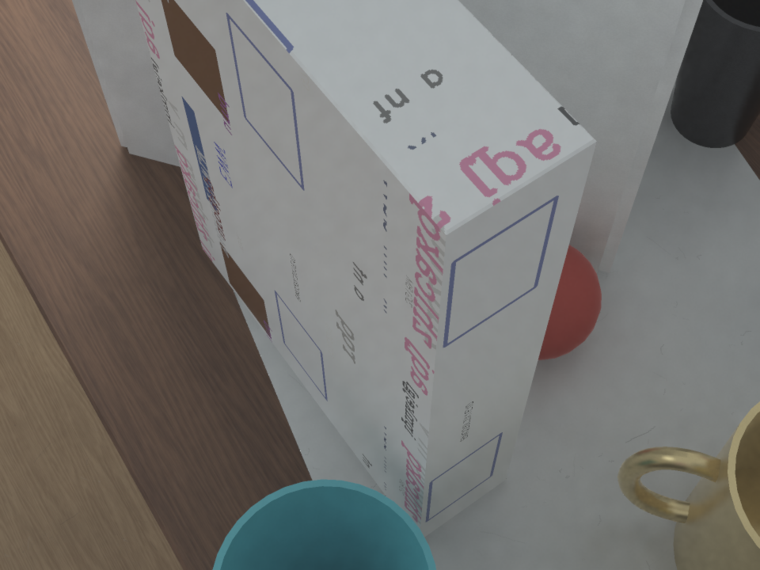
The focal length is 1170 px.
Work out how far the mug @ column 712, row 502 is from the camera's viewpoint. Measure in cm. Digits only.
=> 49.4
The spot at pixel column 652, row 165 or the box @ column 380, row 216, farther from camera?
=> spot at pixel column 652, row 165
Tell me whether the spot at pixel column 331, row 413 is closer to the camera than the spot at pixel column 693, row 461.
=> no
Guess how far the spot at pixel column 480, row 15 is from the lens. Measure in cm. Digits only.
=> 48.6
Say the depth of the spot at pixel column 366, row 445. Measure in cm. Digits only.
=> 54.9
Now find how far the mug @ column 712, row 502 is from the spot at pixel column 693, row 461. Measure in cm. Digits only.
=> 2.1
